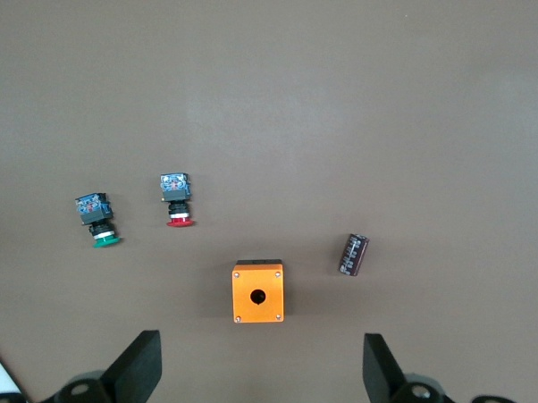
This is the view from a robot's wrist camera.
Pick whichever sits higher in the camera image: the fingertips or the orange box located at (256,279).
The orange box located at (256,279)

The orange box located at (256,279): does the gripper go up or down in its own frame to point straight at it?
Down

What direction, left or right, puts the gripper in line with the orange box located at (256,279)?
Left

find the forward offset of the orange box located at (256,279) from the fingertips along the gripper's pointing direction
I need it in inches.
12.7 inches

